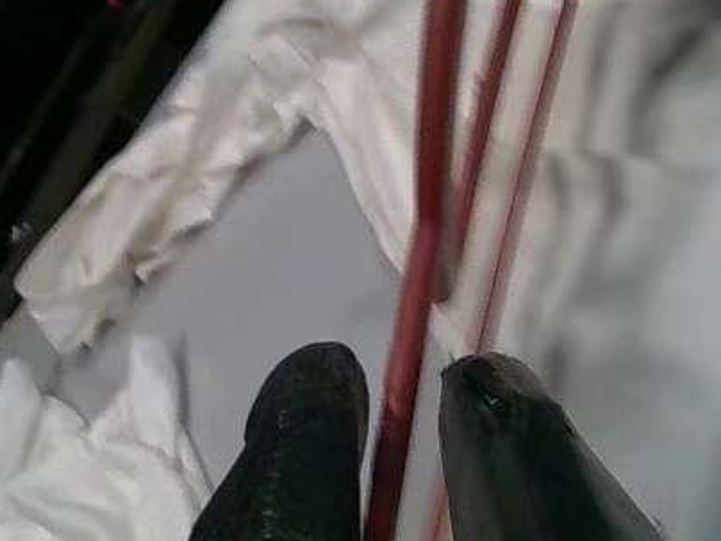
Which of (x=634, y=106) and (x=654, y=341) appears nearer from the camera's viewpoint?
(x=654, y=341)

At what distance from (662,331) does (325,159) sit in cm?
22.0

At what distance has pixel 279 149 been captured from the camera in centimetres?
41.8

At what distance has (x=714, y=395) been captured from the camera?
6.07 inches

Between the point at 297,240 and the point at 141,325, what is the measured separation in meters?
0.153

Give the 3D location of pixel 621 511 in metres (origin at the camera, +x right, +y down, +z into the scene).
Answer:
(0.025, 0.023, 0.068)

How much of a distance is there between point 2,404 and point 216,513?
47.0 centimetres

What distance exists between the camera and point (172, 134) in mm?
482

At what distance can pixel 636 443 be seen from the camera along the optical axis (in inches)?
6.40

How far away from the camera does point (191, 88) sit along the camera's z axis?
48.7 centimetres

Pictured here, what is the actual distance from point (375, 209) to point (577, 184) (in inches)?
3.23

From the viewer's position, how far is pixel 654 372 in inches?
6.68

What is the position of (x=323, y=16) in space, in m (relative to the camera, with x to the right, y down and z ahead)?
(-0.020, -0.137, 0.405)

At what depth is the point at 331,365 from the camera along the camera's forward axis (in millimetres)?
92

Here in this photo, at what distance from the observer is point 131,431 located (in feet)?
1.136

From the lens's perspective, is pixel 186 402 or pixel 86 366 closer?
pixel 186 402

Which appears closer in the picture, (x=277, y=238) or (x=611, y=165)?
(x=611, y=165)

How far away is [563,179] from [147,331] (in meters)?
0.284

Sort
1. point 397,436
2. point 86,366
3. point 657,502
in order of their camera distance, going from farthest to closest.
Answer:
point 86,366 > point 657,502 > point 397,436

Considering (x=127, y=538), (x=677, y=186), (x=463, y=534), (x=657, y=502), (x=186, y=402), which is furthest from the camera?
(x=186, y=402)

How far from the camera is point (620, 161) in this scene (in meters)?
0.212

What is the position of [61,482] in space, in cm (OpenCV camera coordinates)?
(-14.9, 10.6, 35.2)

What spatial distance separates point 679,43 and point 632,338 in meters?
0.085
